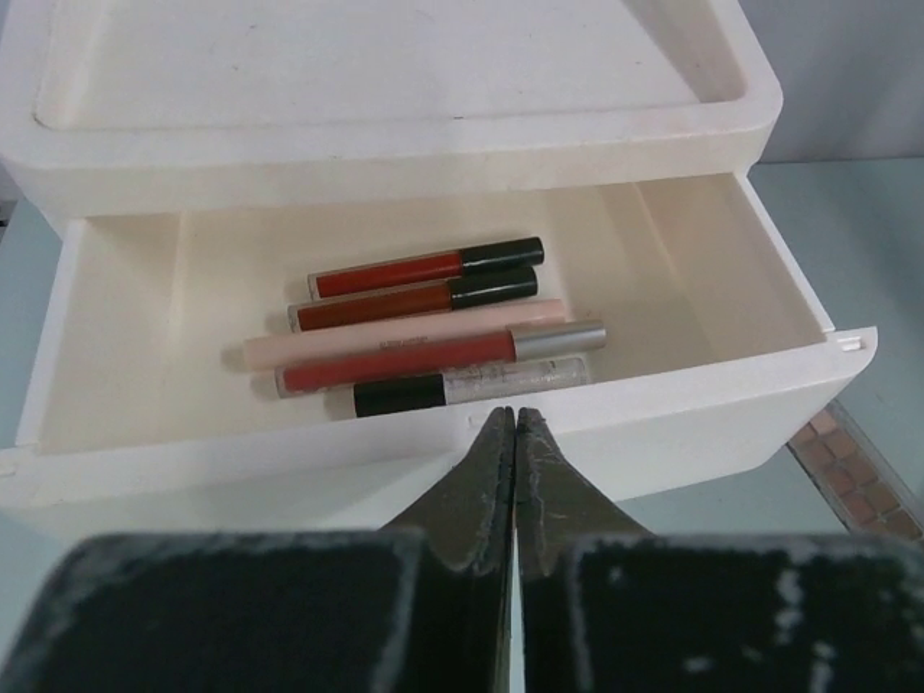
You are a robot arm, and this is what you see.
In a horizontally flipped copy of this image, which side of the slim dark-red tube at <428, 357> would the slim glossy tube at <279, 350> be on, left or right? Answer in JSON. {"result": "right"}
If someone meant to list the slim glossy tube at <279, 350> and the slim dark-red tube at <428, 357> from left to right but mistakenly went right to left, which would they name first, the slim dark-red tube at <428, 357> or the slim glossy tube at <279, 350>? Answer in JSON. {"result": "the slim dark-red tube"}
